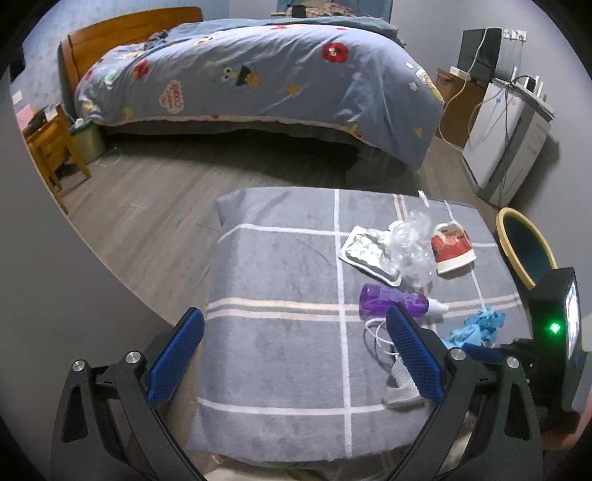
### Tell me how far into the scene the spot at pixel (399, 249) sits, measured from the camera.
11.0 in

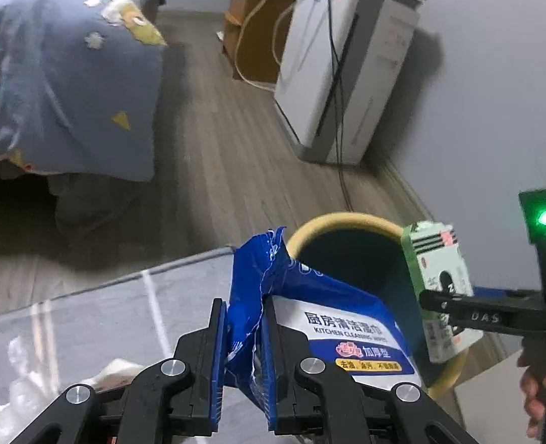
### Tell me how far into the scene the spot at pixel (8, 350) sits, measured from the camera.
7.9 in

